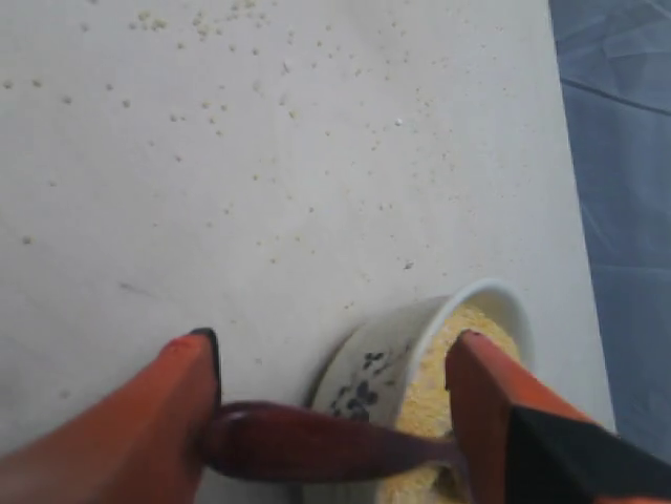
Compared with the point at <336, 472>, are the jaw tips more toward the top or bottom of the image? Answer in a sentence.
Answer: The jaw tips are nearer the top of the image than the point at <336, 472>.
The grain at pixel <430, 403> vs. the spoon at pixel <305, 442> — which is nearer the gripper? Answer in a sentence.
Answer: It's the spoon that's closer.
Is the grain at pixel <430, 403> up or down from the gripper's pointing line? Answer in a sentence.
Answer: Move the gripper down.
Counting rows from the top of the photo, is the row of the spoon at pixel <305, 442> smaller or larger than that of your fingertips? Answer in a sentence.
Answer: The row number is larger for the spoon at pixel <305, 442>.
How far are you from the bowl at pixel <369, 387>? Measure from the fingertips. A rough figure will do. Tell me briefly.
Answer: 4 cm away.
